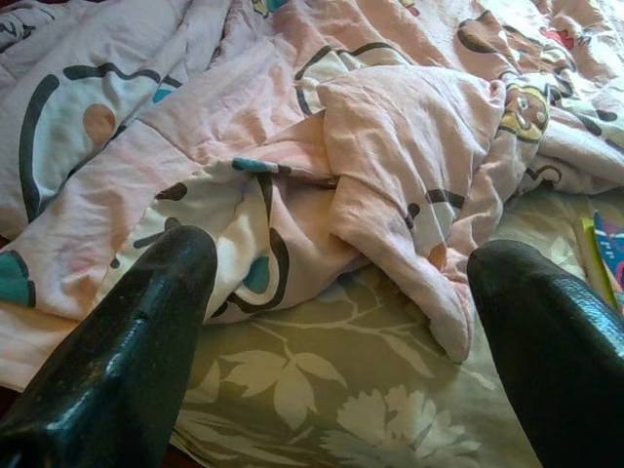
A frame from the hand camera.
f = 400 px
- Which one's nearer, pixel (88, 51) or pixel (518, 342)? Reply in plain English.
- Pixel (518, 342), I think.
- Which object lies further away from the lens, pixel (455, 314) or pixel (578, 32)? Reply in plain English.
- That's pixel (578, 32).
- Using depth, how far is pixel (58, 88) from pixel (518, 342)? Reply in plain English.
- They're about 329 millimeters apart.
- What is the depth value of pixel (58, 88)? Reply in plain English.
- Estimated at 281 millimeters.
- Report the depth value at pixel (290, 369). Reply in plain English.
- Approximately 258 millimeters.
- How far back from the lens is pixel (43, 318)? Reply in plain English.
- It's roughly 233 millimeters from the lens.
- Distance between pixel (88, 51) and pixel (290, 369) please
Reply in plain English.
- The distance is about 287 millimeters.
